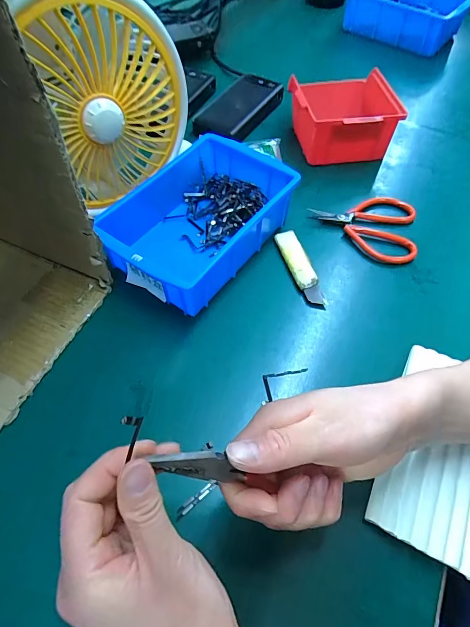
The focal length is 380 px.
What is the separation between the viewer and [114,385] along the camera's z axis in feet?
1.170

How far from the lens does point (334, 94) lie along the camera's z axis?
563mm

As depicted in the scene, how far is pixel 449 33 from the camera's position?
0.690m

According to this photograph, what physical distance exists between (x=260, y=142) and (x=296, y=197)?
0.121m

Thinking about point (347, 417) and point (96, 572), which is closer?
point (96, 572)

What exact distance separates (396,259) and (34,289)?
0.398m

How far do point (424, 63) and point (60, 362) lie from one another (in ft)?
2.566

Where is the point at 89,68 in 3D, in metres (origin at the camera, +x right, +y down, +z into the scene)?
(-0.130, -0.218, 0.342)

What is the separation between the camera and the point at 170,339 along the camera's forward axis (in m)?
0.382

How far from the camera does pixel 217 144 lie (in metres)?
0.459

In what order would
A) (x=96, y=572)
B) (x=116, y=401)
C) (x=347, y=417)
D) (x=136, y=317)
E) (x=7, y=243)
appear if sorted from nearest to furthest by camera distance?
(x=96, y=572) < (x=347, y=417) < (x=116, y=401) < (x=136, y=317) < (x=7, y=243)

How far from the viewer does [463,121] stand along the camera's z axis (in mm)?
601

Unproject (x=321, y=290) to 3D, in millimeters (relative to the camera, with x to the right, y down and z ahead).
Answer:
(92, -25, 409)

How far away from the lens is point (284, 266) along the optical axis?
42.8cm

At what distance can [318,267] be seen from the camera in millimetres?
429

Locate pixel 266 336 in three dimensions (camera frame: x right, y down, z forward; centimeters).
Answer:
(3.1, 2.3, 38.7)

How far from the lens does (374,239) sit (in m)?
0.456

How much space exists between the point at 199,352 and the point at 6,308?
0.676 feet

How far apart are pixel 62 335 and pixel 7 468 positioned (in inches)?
4.84

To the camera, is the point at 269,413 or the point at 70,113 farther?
the point at 70,113

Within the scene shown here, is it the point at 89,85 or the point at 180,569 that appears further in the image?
the point at 89,85

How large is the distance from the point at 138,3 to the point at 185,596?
0.440m

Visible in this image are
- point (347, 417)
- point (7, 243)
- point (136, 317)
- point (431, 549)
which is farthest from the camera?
point (7, 243)
